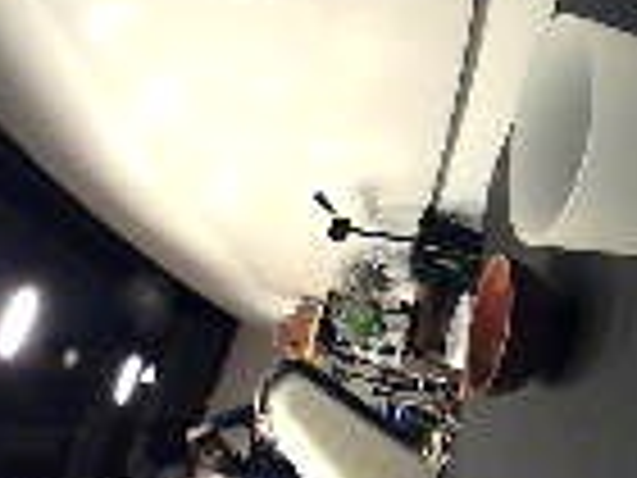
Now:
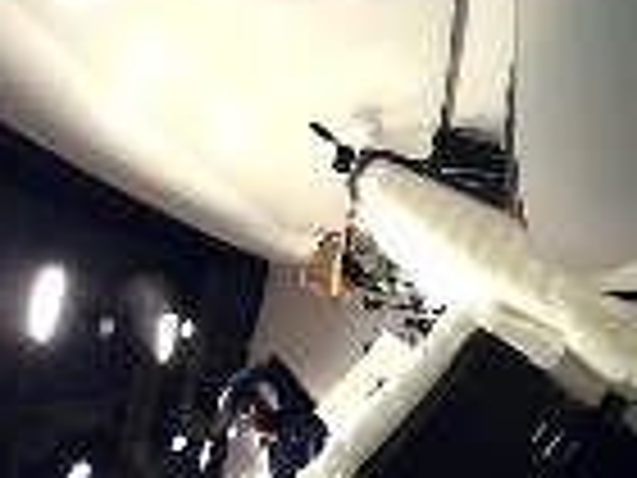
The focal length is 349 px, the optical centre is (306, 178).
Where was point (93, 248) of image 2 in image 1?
[71, 276]
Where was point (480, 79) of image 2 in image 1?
[467, 170]
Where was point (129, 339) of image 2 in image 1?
[92, 372]
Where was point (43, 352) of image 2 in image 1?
[4, 369]
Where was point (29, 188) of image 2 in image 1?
[19, 205]
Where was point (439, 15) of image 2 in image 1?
[439, 115]
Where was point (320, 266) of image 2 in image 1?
[295, 328]
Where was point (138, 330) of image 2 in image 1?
[102, 365]
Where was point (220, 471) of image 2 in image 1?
out of view
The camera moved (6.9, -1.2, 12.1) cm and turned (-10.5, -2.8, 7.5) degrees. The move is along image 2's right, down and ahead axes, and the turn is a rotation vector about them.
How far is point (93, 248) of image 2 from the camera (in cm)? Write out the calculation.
In image 1: (71, 276)
Lens distortion: too large to triangulate
Depth by eye ≈ 379.4 cm
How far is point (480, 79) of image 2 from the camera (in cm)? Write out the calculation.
In image 1: (467, 170)
Lens distortion: too large to triangulate
Depth by eye ≈ 86.6 cm
